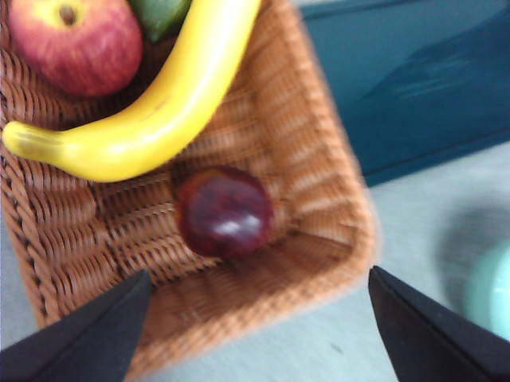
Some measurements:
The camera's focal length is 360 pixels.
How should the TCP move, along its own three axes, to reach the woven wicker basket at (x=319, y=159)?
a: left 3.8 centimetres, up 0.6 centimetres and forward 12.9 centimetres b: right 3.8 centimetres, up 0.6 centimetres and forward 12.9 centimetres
b
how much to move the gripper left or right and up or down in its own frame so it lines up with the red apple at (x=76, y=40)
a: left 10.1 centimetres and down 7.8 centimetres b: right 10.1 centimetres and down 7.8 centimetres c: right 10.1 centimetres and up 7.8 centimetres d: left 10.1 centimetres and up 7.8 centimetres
d
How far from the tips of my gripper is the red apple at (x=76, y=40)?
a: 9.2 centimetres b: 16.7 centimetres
b
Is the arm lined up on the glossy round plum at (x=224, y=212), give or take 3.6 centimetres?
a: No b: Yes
b
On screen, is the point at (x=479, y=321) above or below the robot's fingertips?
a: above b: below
b
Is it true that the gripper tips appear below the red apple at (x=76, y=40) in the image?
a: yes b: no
a
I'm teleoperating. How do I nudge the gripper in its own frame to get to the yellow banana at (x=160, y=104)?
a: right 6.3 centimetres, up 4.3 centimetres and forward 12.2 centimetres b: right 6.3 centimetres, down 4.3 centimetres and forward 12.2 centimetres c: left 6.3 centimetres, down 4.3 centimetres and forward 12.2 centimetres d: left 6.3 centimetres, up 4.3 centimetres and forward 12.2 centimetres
d
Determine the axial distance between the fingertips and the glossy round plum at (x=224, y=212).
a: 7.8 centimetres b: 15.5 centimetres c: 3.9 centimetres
a
